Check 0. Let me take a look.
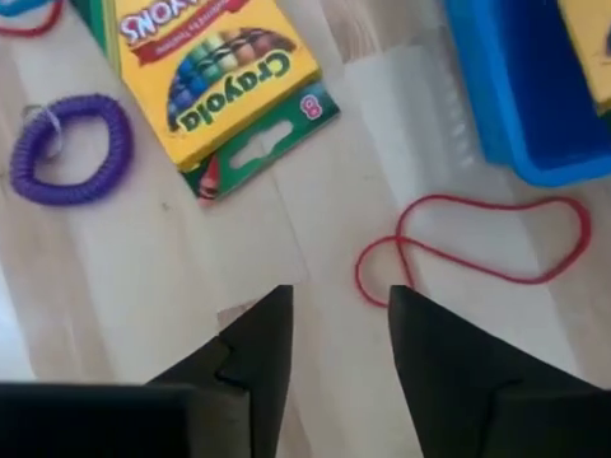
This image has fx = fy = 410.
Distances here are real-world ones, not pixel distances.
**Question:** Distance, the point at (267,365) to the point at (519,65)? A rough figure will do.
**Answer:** The point at (519,65) lies at a distance from the point at (267,365) of about 6 in.

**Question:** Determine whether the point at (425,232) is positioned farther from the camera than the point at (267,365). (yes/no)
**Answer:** Yes

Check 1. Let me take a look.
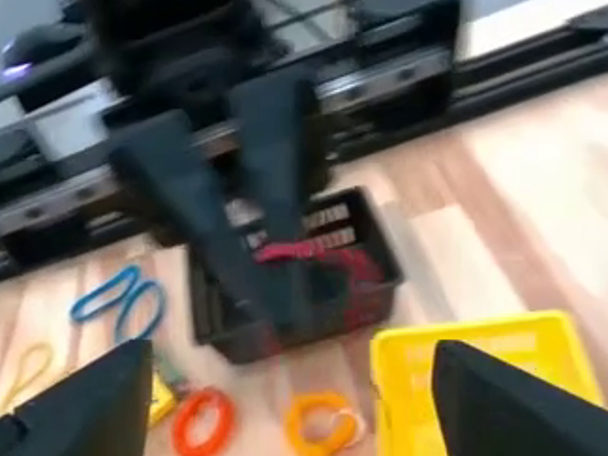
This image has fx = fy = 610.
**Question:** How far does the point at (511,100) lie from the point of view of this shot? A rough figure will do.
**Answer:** As far as I can tell, the point at (511,100) is 25 in from the camera.

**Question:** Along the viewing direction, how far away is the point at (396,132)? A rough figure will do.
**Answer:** The z-distance from the camera to the point at (396,132) is 10 in.

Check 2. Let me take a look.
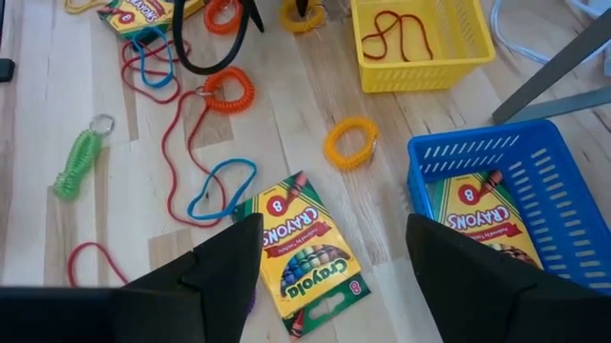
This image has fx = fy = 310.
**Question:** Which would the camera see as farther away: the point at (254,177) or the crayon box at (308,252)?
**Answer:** Comparing the point at (254,177) with the crayon box at (308,252), the object at greater depth is the point at (254,177).

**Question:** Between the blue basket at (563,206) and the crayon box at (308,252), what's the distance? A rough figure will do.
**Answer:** Going straight from the blue basket at (563,206) to the crayon box at (308,252) covers 8 in.

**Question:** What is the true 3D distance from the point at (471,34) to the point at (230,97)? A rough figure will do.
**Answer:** Going straight from the point at (471,34) to the point at (230,97) covers 9 in.

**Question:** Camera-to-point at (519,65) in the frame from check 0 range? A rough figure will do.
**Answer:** Relative to the camera, the point at (519,65) in the frame from check 0 sits at a depth of 7 in.

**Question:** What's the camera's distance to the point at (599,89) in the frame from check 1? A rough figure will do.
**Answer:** The estimated depth of the point at (599,89) in the frame from check 1 from the camera is 24 in.

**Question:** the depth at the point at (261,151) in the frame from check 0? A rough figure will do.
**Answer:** The z-distance from the camera to the point at (261,151) in the frame from check 0 is 7 in.

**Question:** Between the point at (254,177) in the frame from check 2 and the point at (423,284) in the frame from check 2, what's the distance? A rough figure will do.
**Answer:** The estimated distance from the point at (423,284) in the frame from check 2 to the point at (254,177) in the frame from check 2 is 8 in.

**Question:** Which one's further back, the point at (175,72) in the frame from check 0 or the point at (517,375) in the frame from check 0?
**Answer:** Between the point at (175,72) in the frame from check 0 and the point at (517,375) in the frame from check 0, the more distant from the lens is the point at (175,72) in the frame from check 0.

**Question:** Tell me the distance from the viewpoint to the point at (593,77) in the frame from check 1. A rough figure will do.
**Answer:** The point at (593,77) in the frame from check 1 is at a depth of 25 in.

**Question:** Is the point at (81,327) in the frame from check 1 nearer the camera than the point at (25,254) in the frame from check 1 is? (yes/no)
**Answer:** No

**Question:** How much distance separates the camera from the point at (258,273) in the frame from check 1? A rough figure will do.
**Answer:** Looking through the camera, the point at (258,273) in the frame from check 1 is about 7 in away.

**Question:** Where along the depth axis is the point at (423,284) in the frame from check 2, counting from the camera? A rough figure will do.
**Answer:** The depth of the point at (423,284) in the frame from check 2 is 4 in.

